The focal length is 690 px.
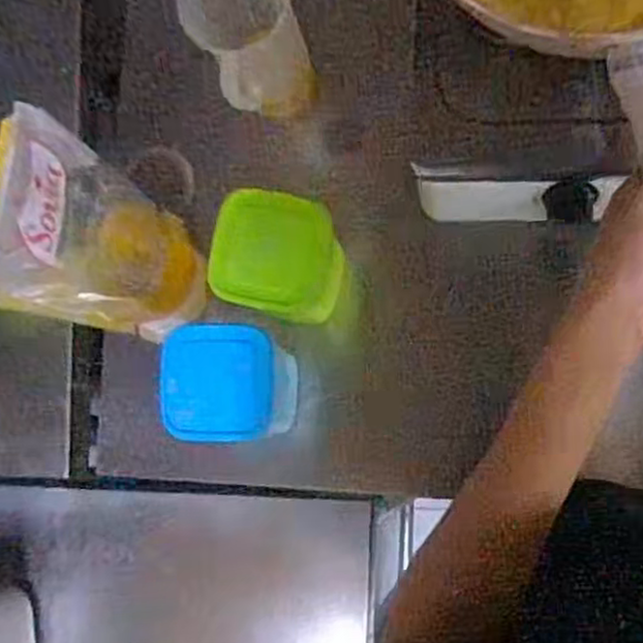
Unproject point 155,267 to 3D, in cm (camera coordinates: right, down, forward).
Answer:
(-14.1, -4.0, 65.8)

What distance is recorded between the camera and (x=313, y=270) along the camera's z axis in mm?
670

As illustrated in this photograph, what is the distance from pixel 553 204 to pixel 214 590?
542mm

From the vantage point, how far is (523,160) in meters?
0.62

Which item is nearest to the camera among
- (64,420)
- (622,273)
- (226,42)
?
(622,273)

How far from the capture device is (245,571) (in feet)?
2.54

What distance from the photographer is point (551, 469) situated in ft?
1.40

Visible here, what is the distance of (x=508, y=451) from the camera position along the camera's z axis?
1.406 feet

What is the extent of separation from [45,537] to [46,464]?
0.08 meters

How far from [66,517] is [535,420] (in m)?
0.53

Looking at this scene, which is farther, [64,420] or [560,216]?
[64,420]

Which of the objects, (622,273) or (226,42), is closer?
(622,273)

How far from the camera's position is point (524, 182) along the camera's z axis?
62.0 centimetres

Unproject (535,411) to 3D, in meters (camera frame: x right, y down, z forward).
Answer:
(0.140, 0.059, 0.432)

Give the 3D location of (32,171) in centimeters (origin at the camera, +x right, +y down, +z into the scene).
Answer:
(-18.9, -9.4, 52.4)

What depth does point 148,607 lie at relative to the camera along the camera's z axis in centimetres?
75.2

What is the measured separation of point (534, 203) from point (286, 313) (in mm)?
246

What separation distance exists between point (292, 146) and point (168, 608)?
1.662 ft

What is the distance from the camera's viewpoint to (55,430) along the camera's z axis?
2.467ft

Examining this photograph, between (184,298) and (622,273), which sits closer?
(622,273)

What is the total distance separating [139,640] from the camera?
74.3cm

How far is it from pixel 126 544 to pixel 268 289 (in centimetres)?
33.5

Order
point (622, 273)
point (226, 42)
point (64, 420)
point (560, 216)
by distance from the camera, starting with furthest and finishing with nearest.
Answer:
point (64, 420), point (226, 42), point (560, 216), point (622, 273)
